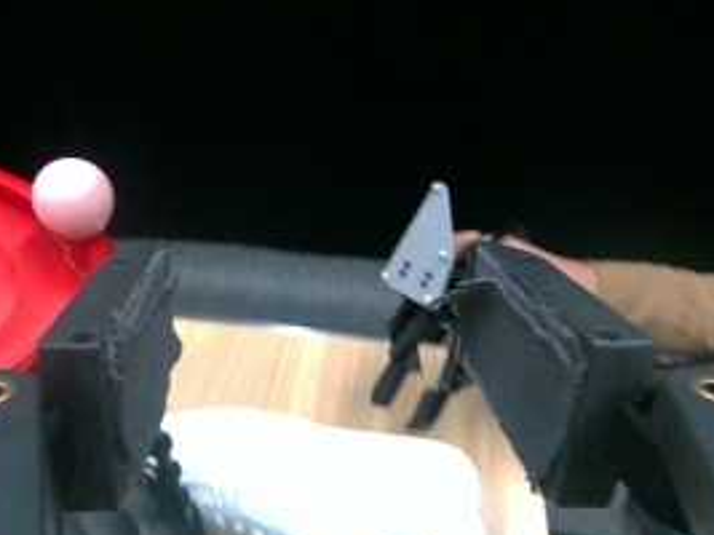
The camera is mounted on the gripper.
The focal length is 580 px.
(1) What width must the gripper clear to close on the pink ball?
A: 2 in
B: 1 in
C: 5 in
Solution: B
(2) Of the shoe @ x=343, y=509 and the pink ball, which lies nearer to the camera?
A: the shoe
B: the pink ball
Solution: B
